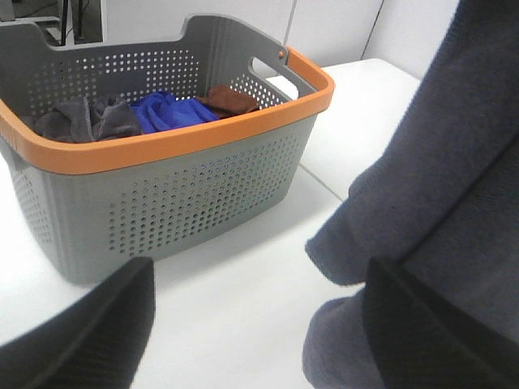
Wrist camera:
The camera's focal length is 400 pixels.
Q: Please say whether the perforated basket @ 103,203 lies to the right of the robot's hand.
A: No.
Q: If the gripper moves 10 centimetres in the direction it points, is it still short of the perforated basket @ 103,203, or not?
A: Yes.
